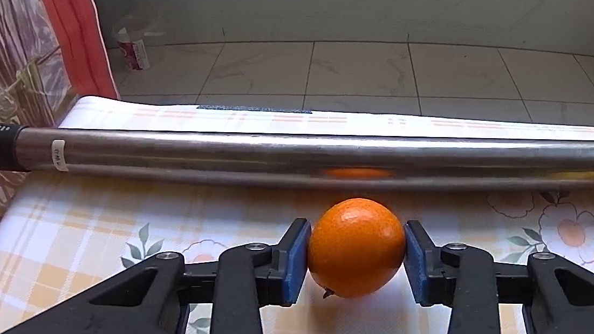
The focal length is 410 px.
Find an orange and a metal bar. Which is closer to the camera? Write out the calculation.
Orange: pixel (357, 247), depth ~ 12.2 cm
Metal bar: pixel (362, 155), depth ~ 19.2 cm
Comparison: 12.2 < 19.2
Closer to the camera: orange
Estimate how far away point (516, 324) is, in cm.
14.4
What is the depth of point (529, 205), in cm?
19.6
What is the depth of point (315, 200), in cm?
19.7
